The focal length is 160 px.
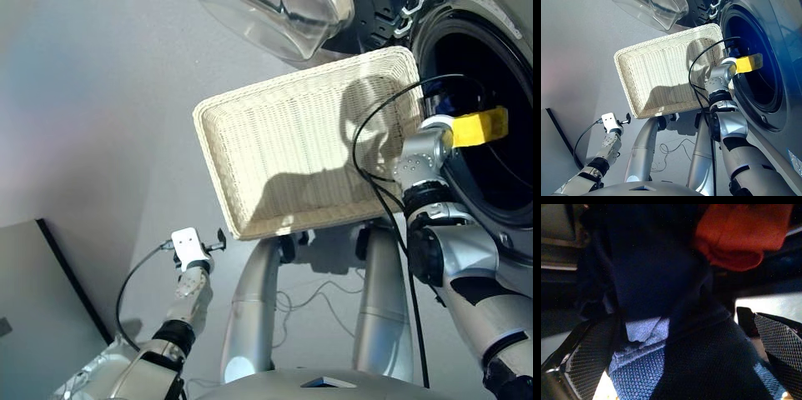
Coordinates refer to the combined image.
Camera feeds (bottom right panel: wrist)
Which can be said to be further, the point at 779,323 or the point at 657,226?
the point at 657,226

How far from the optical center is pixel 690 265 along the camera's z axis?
9.9 cm

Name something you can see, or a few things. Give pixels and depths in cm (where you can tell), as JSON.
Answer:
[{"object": "navy blue garment", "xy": [651, 281], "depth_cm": 9.6}, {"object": "coral-red garment", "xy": [740, 236]}]

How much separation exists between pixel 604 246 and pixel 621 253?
0.02m

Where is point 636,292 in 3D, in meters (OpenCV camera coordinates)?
(-0.020, -0.005, 0.096)

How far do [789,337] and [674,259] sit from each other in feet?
0.24

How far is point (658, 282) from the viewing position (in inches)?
3.79

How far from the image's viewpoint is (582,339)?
0.213 ft

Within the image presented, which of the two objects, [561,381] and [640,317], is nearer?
[561,381]

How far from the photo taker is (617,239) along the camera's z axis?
0.10 metres

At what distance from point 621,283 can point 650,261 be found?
0.02 metres

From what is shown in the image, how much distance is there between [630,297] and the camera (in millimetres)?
96

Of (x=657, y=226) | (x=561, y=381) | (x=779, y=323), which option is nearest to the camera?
(x=561, y=381)

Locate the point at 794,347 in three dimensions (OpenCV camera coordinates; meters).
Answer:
(0.056, 0.021, 0.072)

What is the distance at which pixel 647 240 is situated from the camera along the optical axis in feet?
0.33

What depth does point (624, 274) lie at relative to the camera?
0.10 meters

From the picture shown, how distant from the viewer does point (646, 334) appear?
87mm

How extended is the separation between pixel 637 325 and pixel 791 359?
7.7cm
